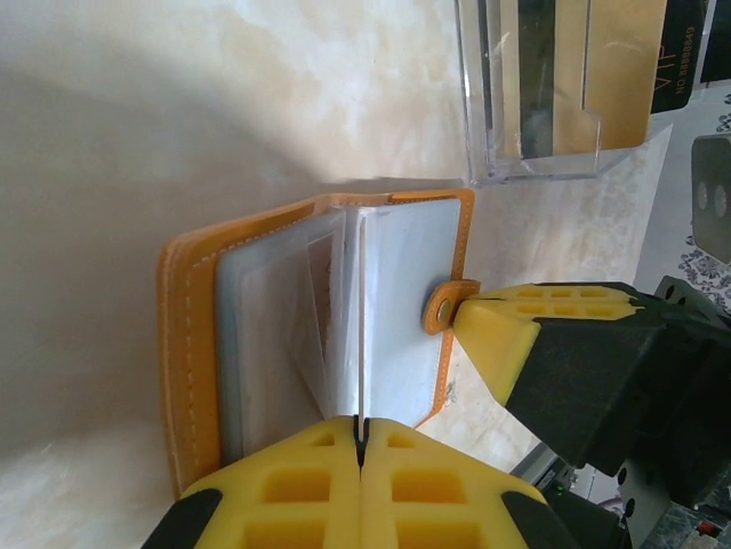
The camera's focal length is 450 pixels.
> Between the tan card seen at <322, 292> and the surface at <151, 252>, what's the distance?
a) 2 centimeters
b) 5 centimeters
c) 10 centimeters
b)
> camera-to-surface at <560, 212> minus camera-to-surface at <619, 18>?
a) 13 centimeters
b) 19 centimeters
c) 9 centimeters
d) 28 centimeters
a)
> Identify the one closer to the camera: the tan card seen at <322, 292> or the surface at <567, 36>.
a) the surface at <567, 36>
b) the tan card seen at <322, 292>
b)
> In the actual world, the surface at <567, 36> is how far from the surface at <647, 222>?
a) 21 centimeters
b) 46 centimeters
b)
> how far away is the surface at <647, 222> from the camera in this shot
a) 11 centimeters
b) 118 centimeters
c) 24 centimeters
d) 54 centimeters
d)
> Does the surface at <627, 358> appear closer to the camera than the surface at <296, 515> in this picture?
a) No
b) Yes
a)
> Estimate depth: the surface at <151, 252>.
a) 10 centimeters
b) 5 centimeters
a)
